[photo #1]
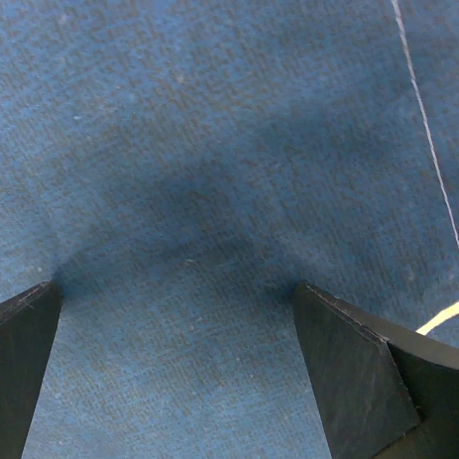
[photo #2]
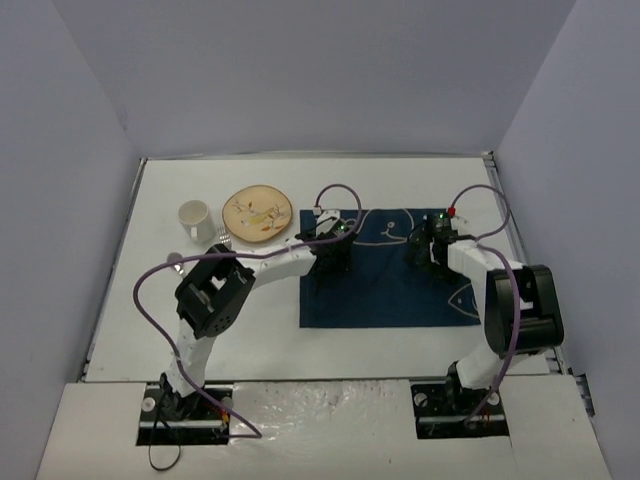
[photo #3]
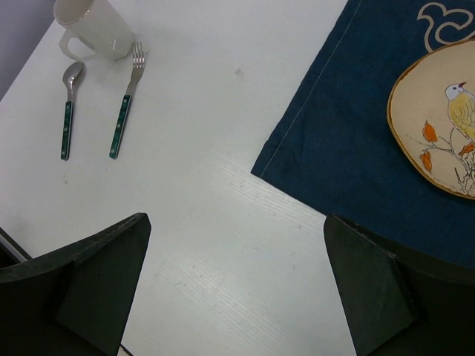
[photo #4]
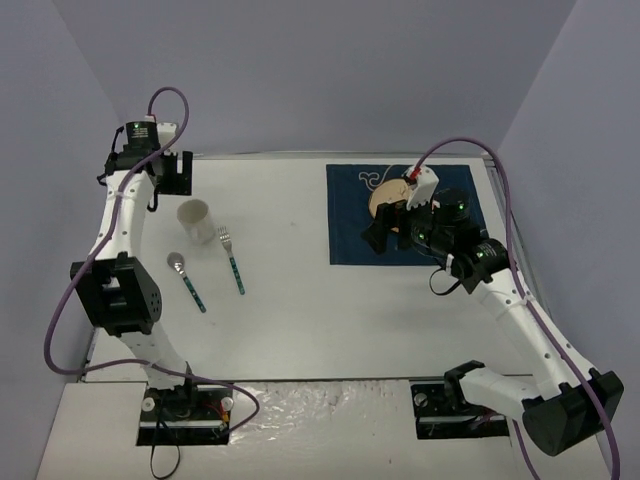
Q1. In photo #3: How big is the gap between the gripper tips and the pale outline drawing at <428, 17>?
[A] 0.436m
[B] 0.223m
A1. A

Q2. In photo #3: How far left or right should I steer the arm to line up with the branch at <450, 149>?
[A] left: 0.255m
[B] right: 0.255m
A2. B

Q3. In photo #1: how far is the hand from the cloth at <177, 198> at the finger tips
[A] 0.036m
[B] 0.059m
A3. A

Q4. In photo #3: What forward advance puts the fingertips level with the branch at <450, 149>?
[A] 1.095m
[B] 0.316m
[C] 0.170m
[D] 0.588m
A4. C

